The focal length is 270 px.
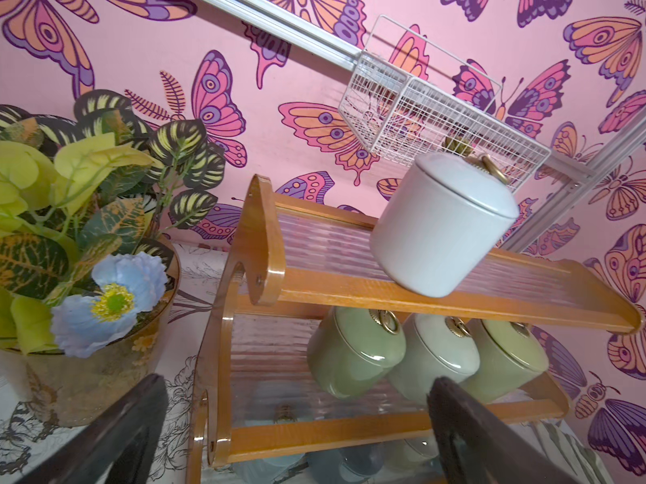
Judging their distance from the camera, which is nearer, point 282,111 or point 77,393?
point 77,393

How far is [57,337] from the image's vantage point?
14.6 cm

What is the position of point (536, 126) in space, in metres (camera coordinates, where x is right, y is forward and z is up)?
(0.450, 0.614, 0.230)

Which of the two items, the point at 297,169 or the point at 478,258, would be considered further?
the point at 297,169

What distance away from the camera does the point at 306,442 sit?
230 mm

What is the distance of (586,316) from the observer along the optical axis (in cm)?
32.8

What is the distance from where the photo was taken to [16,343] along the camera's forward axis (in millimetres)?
172

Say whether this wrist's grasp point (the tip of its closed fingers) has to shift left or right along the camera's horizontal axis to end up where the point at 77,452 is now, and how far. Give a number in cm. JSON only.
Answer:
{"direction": "left", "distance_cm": 4.7}

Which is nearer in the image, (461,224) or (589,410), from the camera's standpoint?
(461,224)

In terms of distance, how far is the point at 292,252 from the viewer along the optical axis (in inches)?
7.42

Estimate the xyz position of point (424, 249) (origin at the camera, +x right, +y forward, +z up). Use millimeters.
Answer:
(67, 189, -4)

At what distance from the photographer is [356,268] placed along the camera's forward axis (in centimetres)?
20.8

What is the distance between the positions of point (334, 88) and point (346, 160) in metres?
0.13

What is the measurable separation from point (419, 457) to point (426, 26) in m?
0.58

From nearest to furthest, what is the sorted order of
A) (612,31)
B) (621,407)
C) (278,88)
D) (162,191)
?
(162,191)
(278,88)
(612,31)
(621,407)

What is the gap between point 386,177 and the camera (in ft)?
1.98

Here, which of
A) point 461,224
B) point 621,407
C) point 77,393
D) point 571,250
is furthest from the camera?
point 571,250

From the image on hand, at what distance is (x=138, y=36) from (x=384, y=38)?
1.178 feet

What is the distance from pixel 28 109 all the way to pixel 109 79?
0.12m

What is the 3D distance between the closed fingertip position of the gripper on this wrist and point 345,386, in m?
0.18

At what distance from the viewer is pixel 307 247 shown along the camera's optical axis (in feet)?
0.66

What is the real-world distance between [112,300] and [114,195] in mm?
170

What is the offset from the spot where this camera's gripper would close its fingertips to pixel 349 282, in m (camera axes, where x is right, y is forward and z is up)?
(0.025, 0.090, 0.024)

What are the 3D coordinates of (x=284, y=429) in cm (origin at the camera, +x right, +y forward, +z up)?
(-3.3, 23.0, -14.9)

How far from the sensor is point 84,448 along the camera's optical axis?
5.7 cm

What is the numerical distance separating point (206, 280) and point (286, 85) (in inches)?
13.74

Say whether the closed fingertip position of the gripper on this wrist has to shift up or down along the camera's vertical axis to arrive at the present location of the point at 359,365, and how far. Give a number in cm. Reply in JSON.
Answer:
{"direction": "down", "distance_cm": 5.1}
